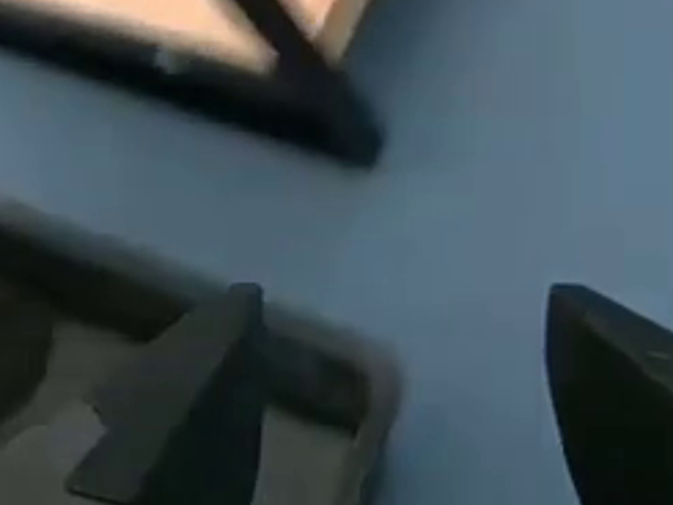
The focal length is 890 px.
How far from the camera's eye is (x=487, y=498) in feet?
0.613

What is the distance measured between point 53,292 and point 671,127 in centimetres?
15.2

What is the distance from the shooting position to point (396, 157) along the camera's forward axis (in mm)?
217

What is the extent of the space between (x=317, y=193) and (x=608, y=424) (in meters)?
0.140

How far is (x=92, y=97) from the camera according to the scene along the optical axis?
25.4 cm

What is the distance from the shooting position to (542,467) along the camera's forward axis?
0.608ft

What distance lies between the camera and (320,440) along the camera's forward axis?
0.659 ft

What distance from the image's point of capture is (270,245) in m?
0.221

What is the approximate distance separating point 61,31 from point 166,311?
9.4 cm

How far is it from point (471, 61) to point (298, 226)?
5.9 centimetres

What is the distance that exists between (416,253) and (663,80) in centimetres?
6.9

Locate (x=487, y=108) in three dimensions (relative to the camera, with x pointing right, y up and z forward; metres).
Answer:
(0.036, 0.035, 0.214)

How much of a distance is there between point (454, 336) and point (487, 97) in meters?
0.059

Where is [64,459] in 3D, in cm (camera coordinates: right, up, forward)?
(-2.0, -1.5, 6.5)

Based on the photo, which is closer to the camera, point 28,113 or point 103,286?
point 103,286

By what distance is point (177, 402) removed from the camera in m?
0.075

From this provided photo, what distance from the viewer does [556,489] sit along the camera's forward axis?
0.183 metres

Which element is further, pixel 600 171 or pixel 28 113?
pixel 28 113

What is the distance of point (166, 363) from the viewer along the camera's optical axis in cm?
8.3

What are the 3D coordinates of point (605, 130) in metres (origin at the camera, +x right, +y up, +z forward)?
(0.061, 0.028, 0.202)

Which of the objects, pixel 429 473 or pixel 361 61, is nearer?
pixel 429 473
